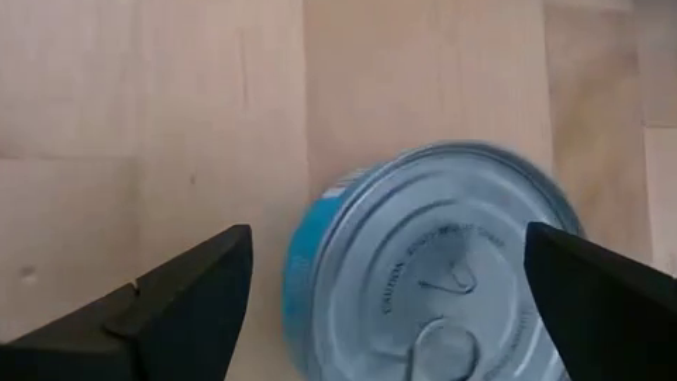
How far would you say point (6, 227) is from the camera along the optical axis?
0.372ft

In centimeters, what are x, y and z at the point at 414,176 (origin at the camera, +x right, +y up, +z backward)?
(1.9, 0.4, -11.1)

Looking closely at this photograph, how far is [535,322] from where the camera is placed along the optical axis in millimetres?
124

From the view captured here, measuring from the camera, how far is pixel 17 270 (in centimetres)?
11.4

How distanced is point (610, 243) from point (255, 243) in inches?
5.32

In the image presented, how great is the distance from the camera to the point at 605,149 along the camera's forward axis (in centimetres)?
17.5

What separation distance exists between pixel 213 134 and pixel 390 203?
0.055m

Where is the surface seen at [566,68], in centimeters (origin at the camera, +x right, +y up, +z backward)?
(8.7, 4.7, -16.9)

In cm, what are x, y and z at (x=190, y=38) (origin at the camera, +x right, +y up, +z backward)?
(-4.1, 4.3, -12.7)

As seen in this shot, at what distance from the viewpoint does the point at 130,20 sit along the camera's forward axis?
12.2cm

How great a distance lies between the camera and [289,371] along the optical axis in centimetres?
13.5

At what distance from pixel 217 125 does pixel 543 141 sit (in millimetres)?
115

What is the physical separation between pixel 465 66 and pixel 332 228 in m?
0.085

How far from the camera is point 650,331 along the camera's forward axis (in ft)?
0.226

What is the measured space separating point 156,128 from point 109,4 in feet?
0.116

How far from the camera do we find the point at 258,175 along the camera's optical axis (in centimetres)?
13.3

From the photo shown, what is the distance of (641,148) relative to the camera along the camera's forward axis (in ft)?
0.593

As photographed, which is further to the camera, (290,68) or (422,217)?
(290,68)

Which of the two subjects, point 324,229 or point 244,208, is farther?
point 244,208
